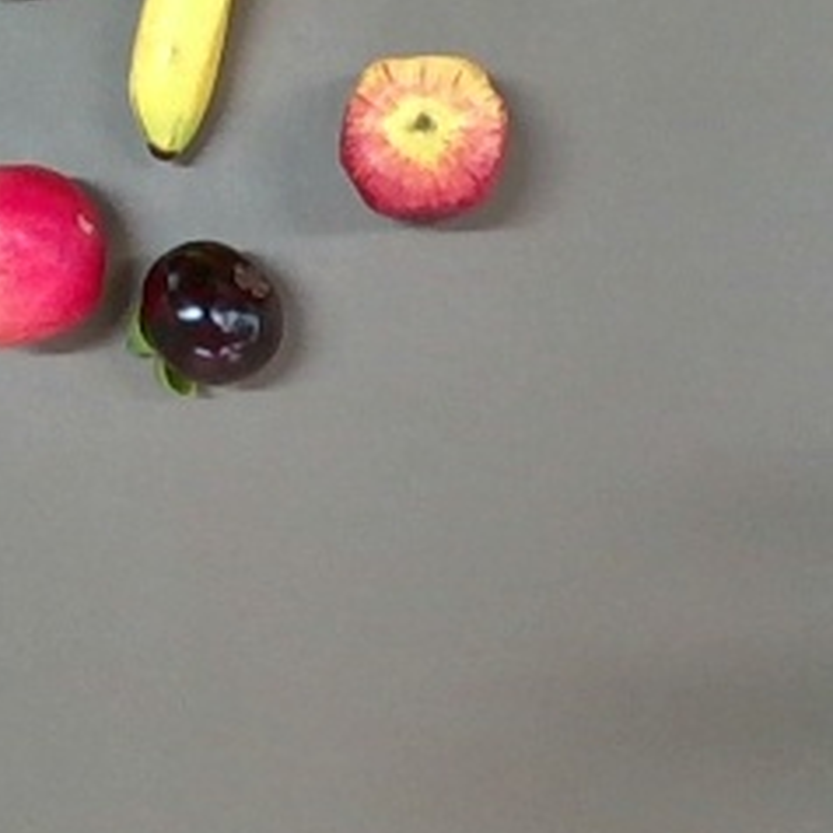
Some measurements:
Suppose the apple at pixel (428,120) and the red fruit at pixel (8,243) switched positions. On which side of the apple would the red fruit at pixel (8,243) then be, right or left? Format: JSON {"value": "right"}
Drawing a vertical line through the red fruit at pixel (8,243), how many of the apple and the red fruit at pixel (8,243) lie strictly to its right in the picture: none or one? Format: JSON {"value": "one"}
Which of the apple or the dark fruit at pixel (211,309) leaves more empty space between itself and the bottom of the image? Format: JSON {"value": "the apple"}
